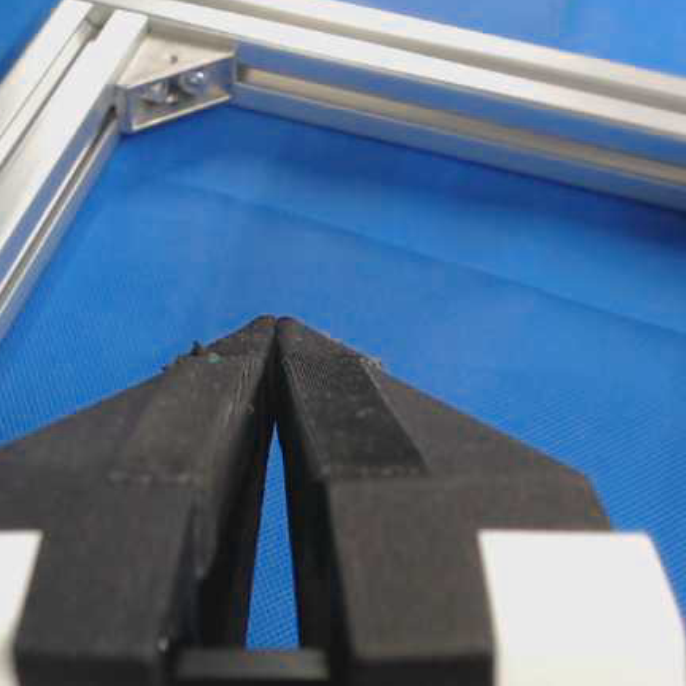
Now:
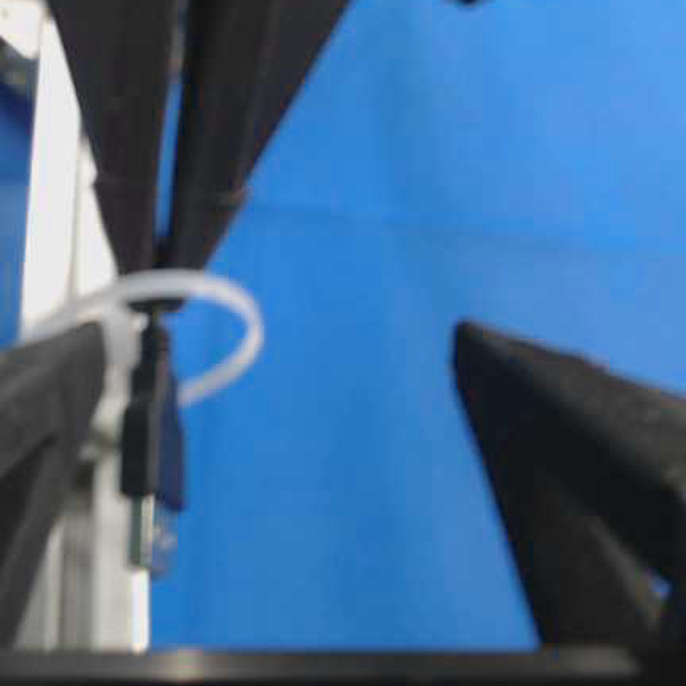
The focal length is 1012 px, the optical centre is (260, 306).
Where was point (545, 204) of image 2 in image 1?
out of view
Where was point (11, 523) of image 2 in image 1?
on the gripper
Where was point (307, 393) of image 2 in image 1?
out of view
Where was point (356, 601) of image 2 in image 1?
out of view
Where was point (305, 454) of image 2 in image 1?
out of view
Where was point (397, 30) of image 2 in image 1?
out of view
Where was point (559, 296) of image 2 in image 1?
out of view
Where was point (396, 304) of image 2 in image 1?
out of view
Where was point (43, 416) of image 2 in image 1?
on the gripper
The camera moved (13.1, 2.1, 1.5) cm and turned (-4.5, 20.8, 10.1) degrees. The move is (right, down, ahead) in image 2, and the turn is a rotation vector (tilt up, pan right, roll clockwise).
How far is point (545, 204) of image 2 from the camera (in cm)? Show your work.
Same point in image 1: out of view, so can't triangulate
Depth by eye ≈ 35.3 cm
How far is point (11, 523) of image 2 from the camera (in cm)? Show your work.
Same point in image 1: it moves with the camera, so can't triangulate
Depth by eye ≈ 12.4 cm
